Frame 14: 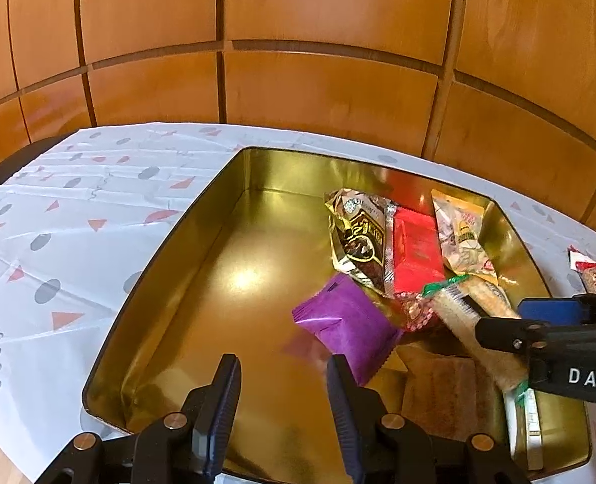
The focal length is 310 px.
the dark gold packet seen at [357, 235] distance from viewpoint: 23.4 cm
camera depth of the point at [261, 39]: 44.5 cm
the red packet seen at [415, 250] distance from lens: 25.2 cm
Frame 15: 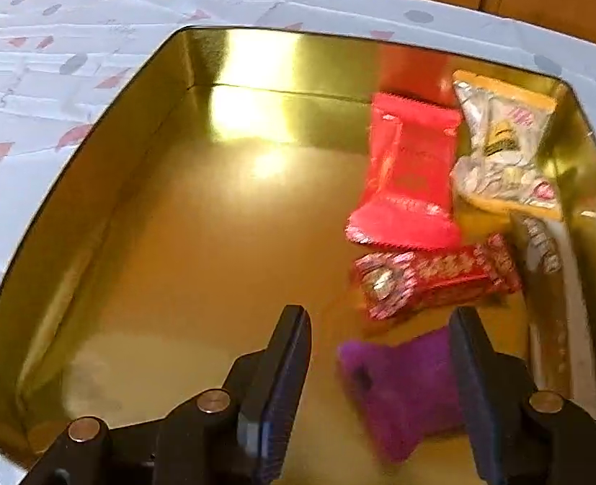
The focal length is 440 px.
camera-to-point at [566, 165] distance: 24.1 cm
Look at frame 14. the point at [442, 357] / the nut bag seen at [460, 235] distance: 13.4 cm
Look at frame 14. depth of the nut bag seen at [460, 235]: 25.6 cm
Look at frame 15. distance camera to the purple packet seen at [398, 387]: 16.7 cm
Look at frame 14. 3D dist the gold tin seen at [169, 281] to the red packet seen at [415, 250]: 19.7 cm
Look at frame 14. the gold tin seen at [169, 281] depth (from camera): 19.2 cm
